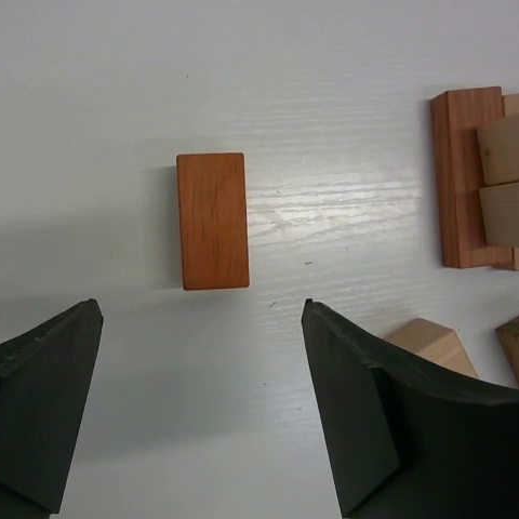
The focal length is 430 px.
### If paper is unrolled rightward across the image from beyond both, which of the reddish-brown block at (212,177) or the small tan cube at (426,340) vanishes under it second?
the small tan cube

### Say someone nudges the small tan cube at (426,340) straight toward the middle of the picture. Would it slide left or right?
left

